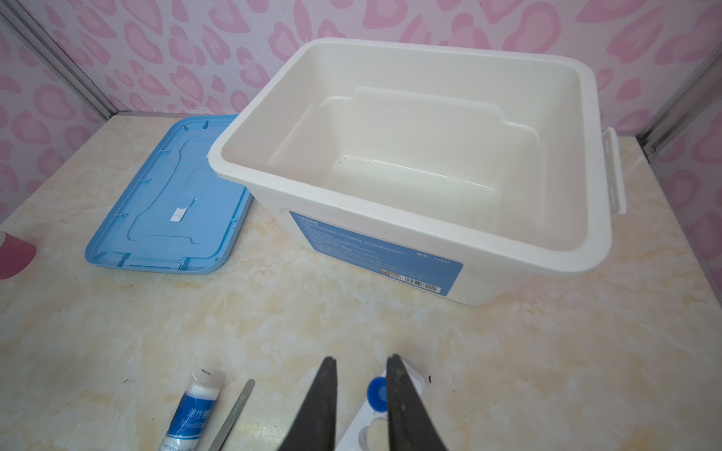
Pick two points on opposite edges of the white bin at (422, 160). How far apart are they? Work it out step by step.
True size ≈ 35.0 cm
Opposite edges: (208, 156), (623, 189)
Apparent size = sqrt((623 - 208)^2 + (189 - 156)^2) = 416 px
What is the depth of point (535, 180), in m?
0.26
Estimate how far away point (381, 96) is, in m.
0.35
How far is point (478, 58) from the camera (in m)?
0.28
